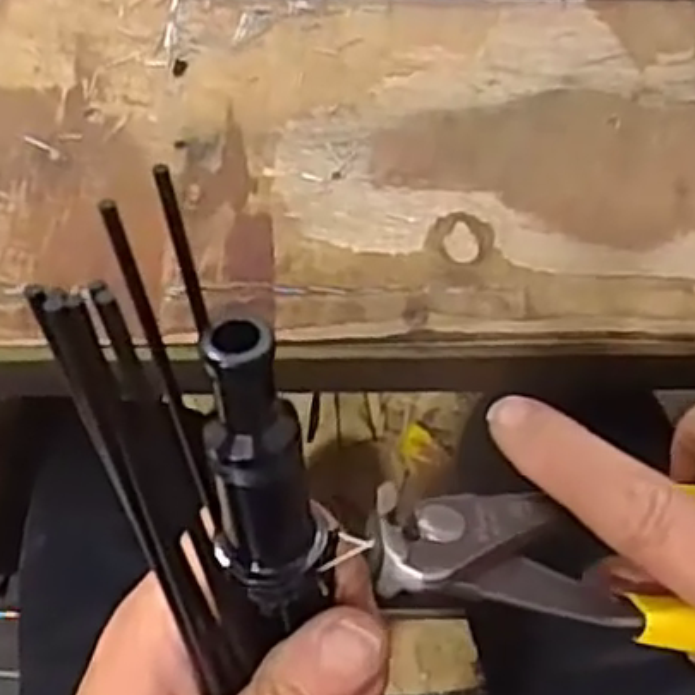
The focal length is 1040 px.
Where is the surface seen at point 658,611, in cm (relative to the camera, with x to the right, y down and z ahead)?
(6.7, 5.7, 22.0)

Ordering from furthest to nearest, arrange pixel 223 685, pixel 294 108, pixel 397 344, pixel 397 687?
1. pixel 397 687
2. pixel 294 108
3. pixel 397 344
4. pixel 223 685

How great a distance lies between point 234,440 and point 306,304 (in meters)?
0.199

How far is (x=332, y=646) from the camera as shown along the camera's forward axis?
0.738 feet

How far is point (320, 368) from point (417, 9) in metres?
0.169

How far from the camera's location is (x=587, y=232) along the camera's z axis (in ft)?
1.329

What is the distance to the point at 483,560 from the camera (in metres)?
0.222

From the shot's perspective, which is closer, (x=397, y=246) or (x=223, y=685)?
(x=223, y=685)

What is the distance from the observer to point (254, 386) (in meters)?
0.193

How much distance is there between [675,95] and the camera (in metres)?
0.427

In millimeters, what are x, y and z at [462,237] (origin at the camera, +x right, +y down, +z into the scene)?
(45, -43, 406)

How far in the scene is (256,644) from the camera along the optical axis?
0.769 feet

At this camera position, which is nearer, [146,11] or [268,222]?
[268,222]

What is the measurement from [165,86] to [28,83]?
0.057 metres

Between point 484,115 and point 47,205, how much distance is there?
179 millimetres

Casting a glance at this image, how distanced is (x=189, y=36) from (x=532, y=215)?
167 mm

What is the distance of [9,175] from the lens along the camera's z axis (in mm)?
426

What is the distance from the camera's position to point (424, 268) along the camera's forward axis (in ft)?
1.318

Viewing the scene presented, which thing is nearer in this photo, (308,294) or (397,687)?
(308,294)

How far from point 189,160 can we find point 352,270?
0.273ft

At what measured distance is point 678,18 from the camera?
1.454 ft

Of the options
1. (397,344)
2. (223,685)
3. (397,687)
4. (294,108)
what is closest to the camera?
(223,685)

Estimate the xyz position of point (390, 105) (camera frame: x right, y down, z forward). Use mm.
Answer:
(18, -100, 432)
